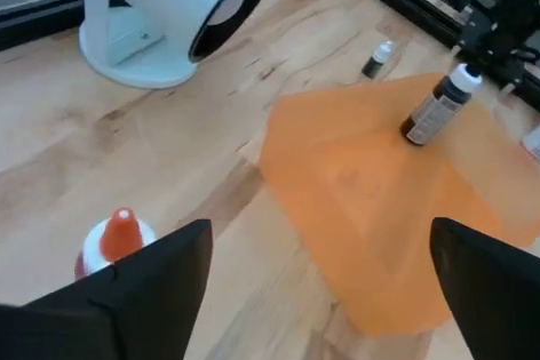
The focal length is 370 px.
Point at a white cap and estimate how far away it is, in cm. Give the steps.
Location: (467, 81)
Opposite edges: (455, 68), (475, 88)
Span in pixels = √((475 − 455)² + (88 − 68)²) = 28 px
Actual span ≈ 2.8 cm
Depth = focal length × actual span ÷ span in pixels = 370 × 2.8 ÷ 28 = 37.0 cm
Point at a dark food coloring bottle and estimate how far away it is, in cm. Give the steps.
Location: (442, 105)
Opposite edges: (409, 140), (474, 69)
Span in pixels = √((474 − 409)² + (140 − 69)²) = 96 px
Actual span ≈ 9.7 cm
Depth = focal length × actual span ÷ span in pixels = 370 × 9.7 ÷ 96 = 37.4 cm
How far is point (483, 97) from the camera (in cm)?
57.3
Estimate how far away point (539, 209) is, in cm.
36.0
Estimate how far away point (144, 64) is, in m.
0.323
